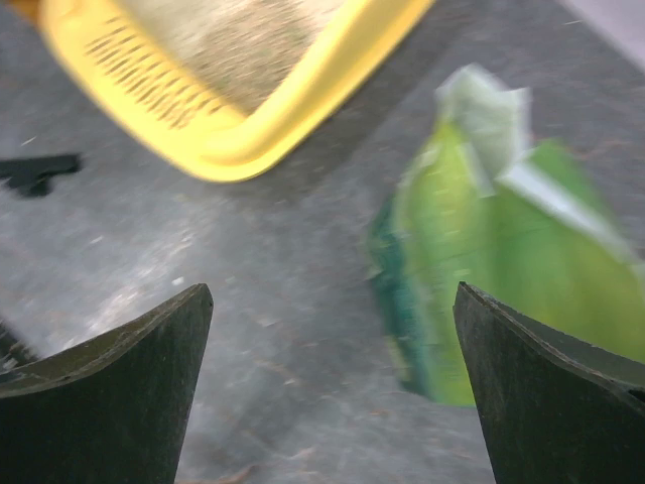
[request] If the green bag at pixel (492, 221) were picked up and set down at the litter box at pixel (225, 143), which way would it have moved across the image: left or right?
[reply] Left.
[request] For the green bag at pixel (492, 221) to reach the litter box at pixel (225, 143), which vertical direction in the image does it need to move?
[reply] Up.
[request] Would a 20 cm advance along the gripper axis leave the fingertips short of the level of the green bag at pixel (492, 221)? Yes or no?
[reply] No.
